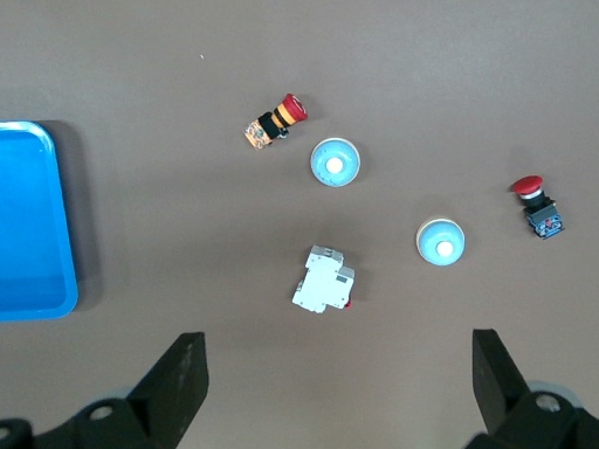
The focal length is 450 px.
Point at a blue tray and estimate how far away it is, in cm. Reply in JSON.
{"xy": [34, 287], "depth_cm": 62.1}
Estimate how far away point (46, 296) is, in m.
0.617
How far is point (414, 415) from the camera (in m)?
0.655
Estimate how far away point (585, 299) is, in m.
0.628
